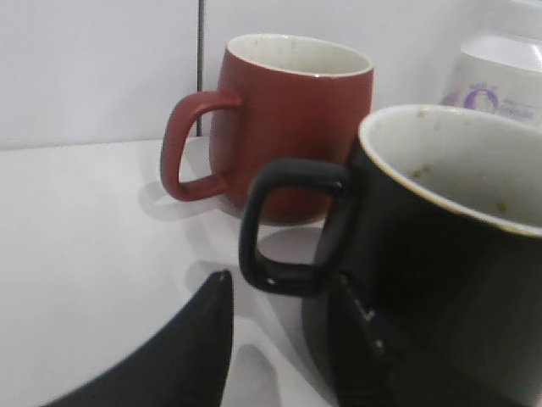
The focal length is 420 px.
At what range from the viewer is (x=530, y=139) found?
0.481 ft

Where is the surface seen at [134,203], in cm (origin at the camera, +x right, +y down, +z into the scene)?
(-7.6, 0.8, 23.1)

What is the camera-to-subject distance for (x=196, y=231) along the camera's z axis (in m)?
0.217

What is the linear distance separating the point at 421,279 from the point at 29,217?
0.632ft

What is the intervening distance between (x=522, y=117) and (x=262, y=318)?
0.558 feet

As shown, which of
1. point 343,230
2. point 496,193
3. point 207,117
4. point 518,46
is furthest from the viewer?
point 207,117

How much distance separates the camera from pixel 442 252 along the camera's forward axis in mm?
99

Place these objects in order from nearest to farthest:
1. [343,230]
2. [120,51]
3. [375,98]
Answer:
1. [343,230]
2. [120,51]
3. [375,98]

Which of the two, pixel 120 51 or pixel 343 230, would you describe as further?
pixel 120 51

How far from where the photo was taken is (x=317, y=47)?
0.817 feet

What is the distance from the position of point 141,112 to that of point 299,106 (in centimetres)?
14.0

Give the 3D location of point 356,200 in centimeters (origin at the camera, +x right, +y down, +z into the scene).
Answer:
(2.4, 0.3, 12.0)

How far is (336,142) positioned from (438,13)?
206 millimetres

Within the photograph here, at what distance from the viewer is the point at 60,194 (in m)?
0.231

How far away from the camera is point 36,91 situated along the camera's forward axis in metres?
0.256

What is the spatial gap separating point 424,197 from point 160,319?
117 millimetres

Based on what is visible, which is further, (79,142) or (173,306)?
(79,142)

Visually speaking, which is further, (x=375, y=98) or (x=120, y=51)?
(x=375, y=98)

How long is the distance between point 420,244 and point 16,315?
0.151m

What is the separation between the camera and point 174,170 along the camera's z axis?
20.0 centimetres

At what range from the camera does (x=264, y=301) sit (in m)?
0.181

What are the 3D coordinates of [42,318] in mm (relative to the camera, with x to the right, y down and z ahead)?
(-88, 50, 162)

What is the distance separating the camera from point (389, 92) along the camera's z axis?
0.368 metres
